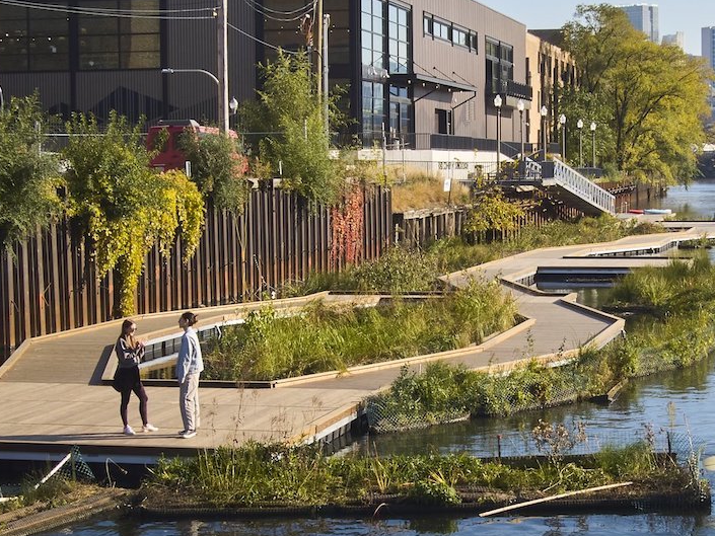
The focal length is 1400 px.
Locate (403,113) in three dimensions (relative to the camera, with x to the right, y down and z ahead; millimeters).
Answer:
(2474, -8354, 75894)

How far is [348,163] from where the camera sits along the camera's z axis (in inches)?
2055

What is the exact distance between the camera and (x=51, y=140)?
184ft

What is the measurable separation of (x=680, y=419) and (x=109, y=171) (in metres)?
15.5

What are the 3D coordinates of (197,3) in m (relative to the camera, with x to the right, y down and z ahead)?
(-7.56, -12.53, 66.81)

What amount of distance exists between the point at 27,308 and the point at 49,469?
12.3 meters

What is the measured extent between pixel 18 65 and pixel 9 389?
4621 centimetres

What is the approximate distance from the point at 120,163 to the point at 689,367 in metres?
14.5

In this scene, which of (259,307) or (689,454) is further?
(259,307)

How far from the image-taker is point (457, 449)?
925 inches

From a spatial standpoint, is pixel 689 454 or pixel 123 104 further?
pixel 123 104

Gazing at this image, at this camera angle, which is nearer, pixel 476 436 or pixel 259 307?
pixel 476 436

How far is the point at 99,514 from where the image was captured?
19.5 meters

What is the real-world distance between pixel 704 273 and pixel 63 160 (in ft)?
75.7

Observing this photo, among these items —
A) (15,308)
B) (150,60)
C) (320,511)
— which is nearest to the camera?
(320,511)

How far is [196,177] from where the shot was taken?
39769 millimetres

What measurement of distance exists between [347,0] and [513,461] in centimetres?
4963

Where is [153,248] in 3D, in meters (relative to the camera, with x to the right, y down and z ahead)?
(-5.30, -0.52, 37.25)

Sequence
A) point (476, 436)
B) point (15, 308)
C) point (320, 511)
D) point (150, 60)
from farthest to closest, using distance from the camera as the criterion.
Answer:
1. point (150, 60)
2. point (15, 308)
3. point (476, 436)
4. point (320, 511)

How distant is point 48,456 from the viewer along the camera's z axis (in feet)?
69.0

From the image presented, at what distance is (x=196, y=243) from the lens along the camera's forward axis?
38960mm

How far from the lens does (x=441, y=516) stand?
19409 millimetres

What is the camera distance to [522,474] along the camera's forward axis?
20.1 metres
